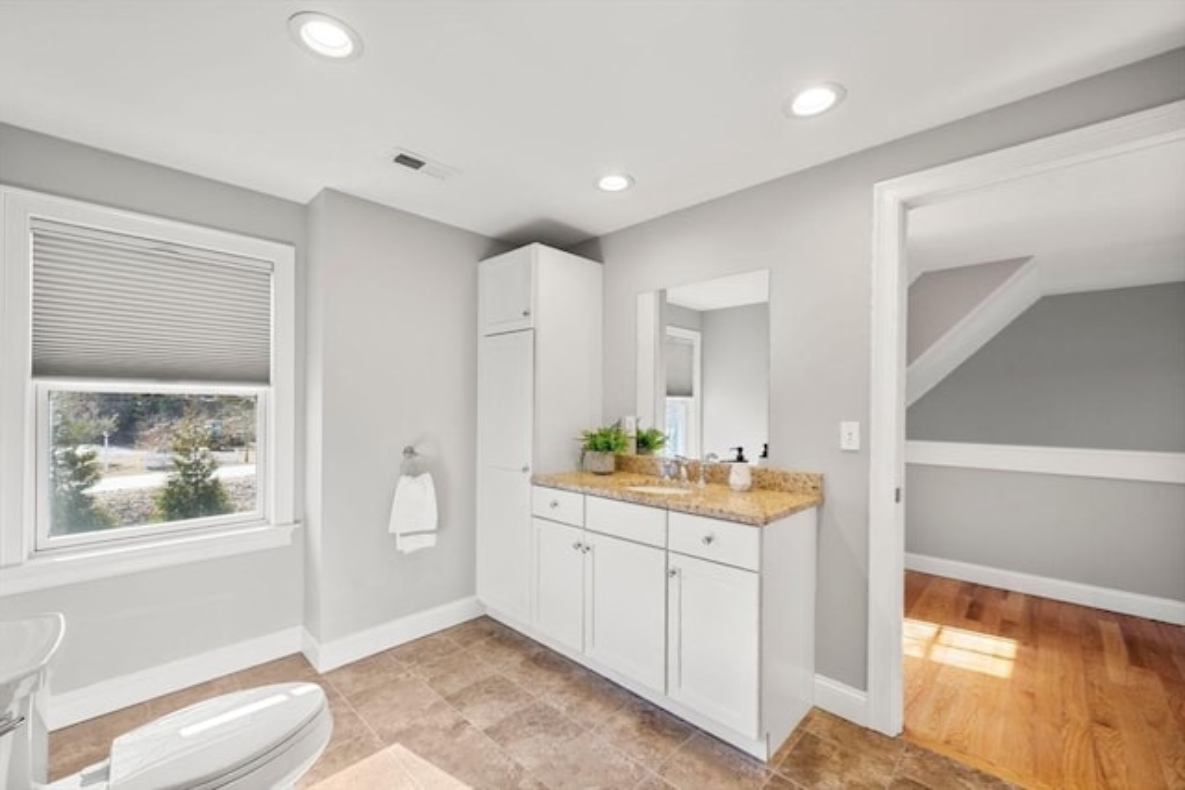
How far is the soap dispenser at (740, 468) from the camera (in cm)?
223.5
